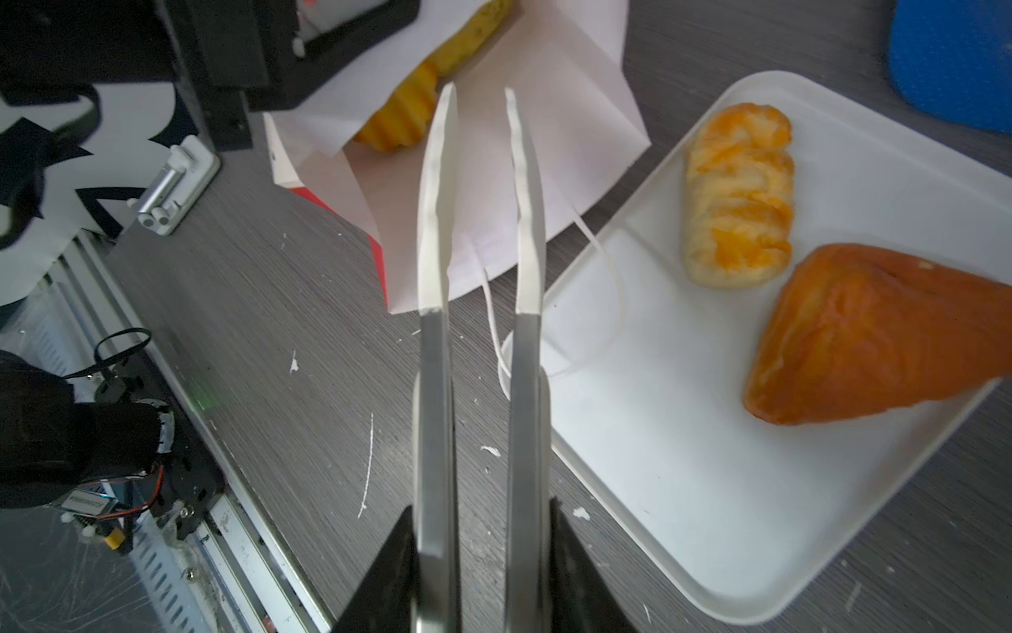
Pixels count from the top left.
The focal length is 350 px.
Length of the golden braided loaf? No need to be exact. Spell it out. Eleven centimetres
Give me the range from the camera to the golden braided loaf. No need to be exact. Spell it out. Twenty-two centimetres
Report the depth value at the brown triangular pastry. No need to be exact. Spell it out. Nineteen centimetres
